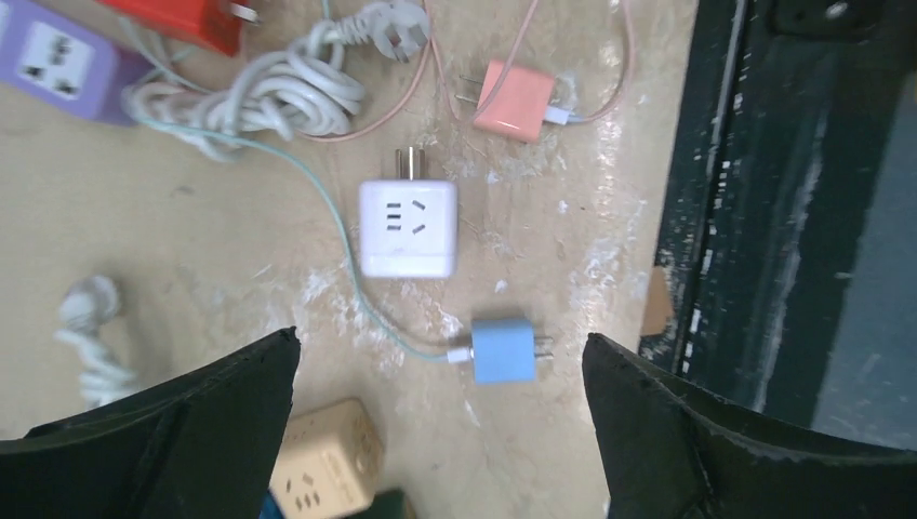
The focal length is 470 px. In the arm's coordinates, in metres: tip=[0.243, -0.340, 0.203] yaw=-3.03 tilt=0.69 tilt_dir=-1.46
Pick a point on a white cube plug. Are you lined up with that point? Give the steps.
White cube plug: at (409, 205)
Where the gripper would land if lowered straight down: (450, 272)
Error right in the image ~ -0.024 m
Error up in the image ~ 0.038 m
Image right, in the arm's axes = (cos(yaw), sin(yaw)) = (cos(-3.03), sin(-3.03)) = (-0.994, -0.111)
Image up, in the arm's axes = (-sin(yaw), cos(yaw)) = (0.111, -0.994)
Move = error right * image right + error up * image up = -0.024 * (-0.994, -0.111) + 0.038 * (0.111, -0.994) = (0.028, -0.035) m
Goal = tip + move = (0.243, -0.340) + (0.028, -0.035) = (0.271, -0.375) m
Distance to move = sqrt(0.028**2 + (-0.035)**2) = 0.045 m
Lined up (within 0.02 m)? 0.045 >= 0.02, so no
